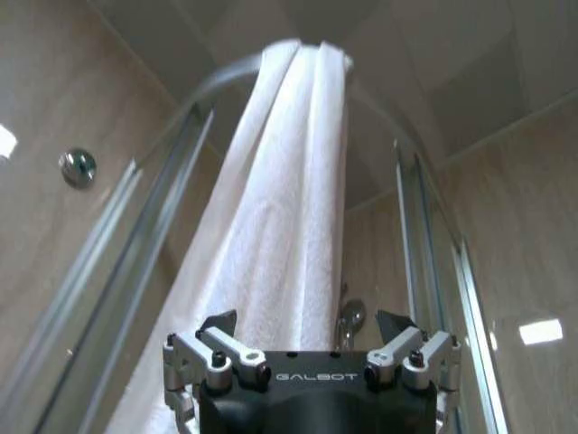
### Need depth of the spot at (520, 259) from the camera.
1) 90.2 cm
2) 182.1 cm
1) 90.2 cm

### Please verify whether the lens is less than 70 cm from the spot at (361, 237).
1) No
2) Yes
1) No

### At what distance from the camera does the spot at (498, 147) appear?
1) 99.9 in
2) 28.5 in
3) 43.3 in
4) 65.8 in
3) 43.3 in

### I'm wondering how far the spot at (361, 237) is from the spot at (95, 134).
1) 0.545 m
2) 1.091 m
2) 1.091 m

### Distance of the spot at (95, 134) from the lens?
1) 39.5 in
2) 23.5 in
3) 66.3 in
1) 39.5 in

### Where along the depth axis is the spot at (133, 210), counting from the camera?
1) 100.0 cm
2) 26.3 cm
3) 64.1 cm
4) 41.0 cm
1) 100.0 cm

